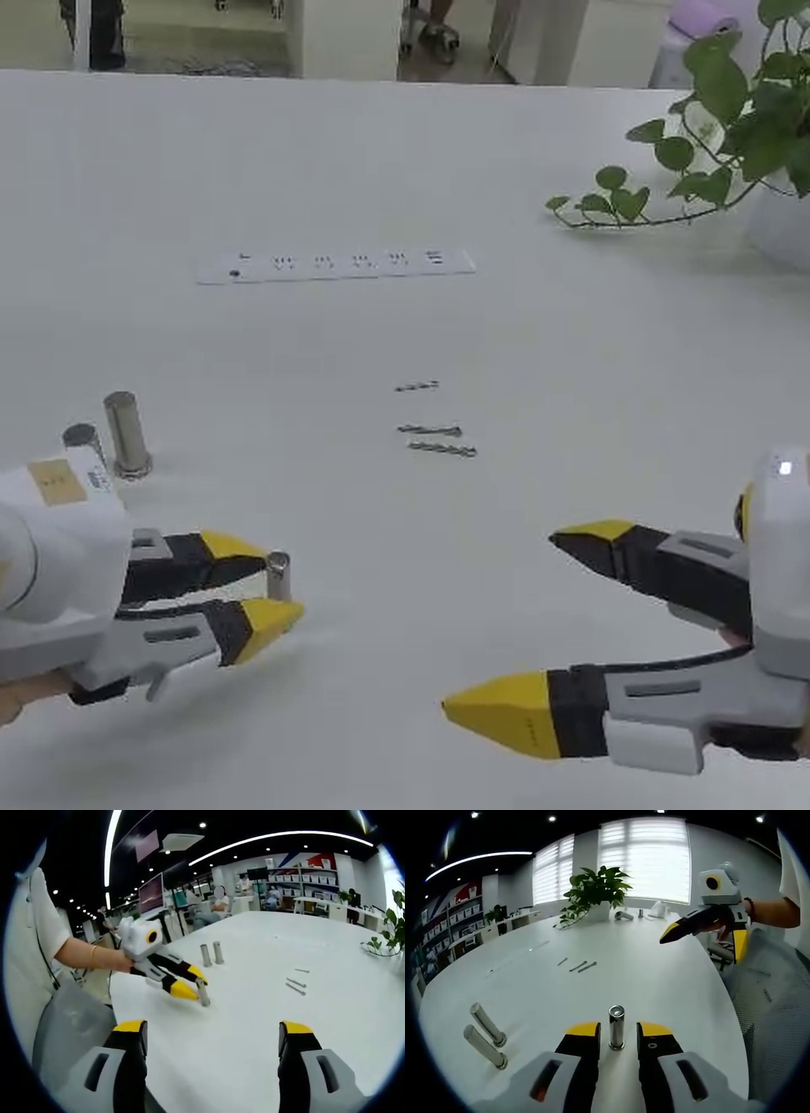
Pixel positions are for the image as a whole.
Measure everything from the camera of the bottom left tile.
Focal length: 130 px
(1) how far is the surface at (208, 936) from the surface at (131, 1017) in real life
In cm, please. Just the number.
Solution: 49.9
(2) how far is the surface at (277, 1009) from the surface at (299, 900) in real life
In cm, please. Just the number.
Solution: 304.2
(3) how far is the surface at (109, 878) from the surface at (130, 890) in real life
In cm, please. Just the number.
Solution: 130.2
